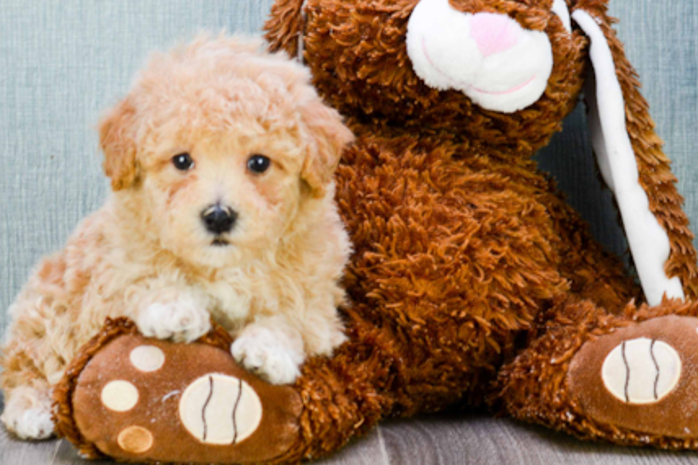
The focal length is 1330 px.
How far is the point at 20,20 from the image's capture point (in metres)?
1.34

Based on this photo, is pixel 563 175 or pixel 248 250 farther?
pixel 563 175

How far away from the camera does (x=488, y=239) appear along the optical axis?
3.79ft

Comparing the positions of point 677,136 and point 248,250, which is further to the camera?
point 677,136

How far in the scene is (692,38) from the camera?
138 centimetres

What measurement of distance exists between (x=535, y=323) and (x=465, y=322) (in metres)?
0.07

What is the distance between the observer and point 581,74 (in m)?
1.22

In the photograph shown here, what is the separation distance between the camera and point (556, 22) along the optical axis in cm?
116

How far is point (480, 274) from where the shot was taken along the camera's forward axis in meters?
1.14

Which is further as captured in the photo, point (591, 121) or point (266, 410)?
point (591, 121)

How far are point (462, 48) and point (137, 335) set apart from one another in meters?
0.35

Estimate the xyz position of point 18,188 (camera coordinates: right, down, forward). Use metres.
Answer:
(-0.33, -0.04, 1.35)

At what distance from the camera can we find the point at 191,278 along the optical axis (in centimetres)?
105

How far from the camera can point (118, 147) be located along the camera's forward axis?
1.01 meters

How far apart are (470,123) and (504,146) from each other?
53 millimetres

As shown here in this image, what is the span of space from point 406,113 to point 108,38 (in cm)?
35

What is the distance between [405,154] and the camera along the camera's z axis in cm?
118

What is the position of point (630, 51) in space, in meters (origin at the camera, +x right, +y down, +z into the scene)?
(0.29, -0.19, 1.38)

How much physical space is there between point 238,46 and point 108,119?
13 centimetres

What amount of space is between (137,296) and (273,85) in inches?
7.7

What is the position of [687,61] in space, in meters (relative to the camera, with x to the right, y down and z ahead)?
(0.36, -0.18, 1.38)
